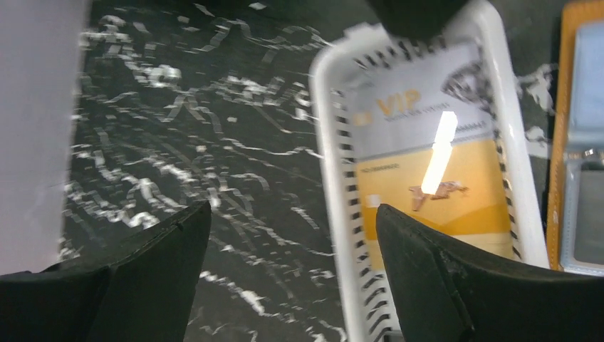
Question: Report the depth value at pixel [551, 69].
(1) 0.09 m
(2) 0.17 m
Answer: (2) 0.17 m

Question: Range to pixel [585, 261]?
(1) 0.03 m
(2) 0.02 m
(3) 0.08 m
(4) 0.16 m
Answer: (4) 0.16 m

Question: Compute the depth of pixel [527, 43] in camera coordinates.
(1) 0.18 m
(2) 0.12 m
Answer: (1) 0.18 m

